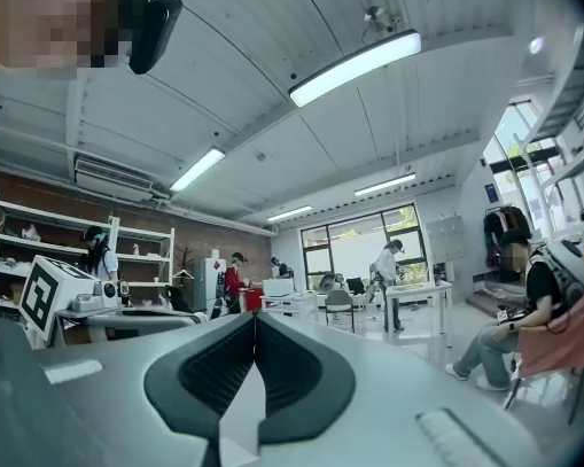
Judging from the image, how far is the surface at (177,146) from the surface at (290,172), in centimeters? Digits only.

196.6

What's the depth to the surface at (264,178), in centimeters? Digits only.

318.6

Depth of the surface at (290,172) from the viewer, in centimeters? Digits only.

311.9

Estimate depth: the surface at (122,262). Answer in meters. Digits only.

2.228

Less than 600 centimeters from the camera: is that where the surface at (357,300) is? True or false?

True

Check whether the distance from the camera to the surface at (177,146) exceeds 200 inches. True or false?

False

